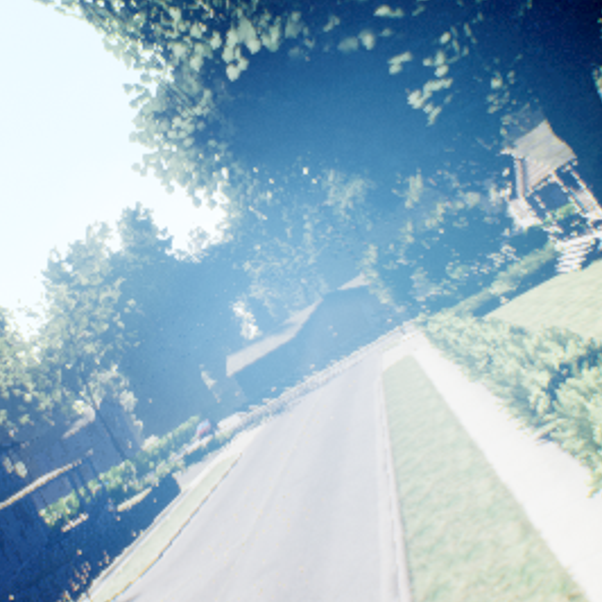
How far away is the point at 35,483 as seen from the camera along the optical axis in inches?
1524

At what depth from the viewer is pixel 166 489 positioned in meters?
37.9

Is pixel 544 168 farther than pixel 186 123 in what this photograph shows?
Yes

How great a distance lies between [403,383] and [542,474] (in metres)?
19.1

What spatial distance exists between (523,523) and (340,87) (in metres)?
11.1

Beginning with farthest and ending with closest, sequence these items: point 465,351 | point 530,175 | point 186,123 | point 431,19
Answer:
point 530,175 → point 465,351 → point 186,123 → point 431,19

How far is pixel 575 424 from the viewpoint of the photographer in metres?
12.2

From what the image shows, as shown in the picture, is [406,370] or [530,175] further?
[530,175]

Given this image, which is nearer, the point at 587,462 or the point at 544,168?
the point at 587,462

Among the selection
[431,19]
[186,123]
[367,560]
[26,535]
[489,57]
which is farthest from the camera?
[26,535]

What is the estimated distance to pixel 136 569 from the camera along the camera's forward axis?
24.3 m

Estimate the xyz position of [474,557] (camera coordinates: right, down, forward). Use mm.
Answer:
(2259, 3554, 10889)

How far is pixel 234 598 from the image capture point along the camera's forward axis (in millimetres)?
15439

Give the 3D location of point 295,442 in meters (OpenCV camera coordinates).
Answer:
(-0.60, 6.40, 33.86)

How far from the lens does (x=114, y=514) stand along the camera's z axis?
4947 centimetres

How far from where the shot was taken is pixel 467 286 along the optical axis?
5421cm

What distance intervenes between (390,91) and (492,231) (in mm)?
38060

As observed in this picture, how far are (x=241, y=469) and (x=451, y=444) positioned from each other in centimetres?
1949

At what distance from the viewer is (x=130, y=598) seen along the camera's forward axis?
20.8m

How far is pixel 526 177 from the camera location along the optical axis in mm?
40154

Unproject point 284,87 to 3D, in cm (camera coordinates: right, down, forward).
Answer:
(-58, -547, 1848)

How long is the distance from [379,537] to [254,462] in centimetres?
2121

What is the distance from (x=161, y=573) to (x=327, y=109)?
1433cm
